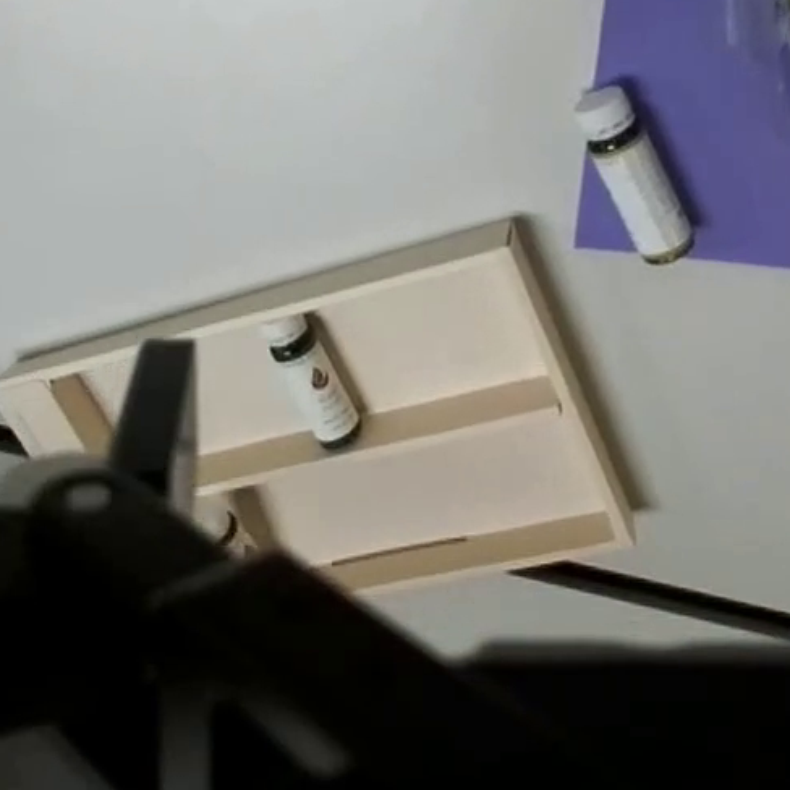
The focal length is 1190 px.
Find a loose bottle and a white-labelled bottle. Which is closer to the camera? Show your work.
Loose bottle: at (638, 177), depth ≈ 49.3 cm
White-labelled bottle: at (316, 384), depth ≈ 57.9 cm
Compare the depths: 49.3 < 57.9
Answer: loose bottle
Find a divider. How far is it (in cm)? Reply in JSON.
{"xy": [454, 423], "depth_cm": 58.1}
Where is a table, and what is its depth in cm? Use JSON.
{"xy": [101, 72], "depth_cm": 54.3}
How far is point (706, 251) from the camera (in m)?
0.527
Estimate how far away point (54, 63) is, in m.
0.545
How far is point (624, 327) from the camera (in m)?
0.554
